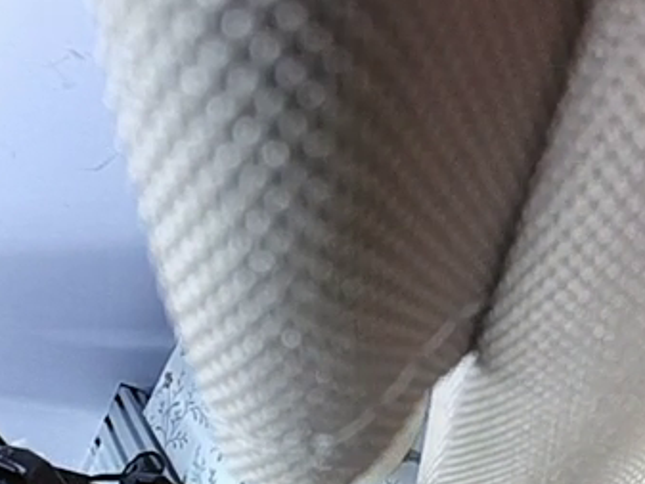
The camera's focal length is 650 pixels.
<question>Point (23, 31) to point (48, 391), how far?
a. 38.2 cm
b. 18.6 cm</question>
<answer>a. 38.2 cm</answer>
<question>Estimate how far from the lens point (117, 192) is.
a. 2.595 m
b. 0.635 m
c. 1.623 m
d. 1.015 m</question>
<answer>b. 0.635 m</answer>
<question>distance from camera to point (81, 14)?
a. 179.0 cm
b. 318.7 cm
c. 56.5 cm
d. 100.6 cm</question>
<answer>c. 56.5 cm</answer>
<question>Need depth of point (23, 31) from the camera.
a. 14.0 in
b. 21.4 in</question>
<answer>b. 21.4 in</answer>
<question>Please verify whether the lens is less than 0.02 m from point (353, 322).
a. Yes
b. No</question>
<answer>b. No</answer>
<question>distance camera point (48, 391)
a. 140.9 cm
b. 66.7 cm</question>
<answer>b. 66.7 cm</answer>
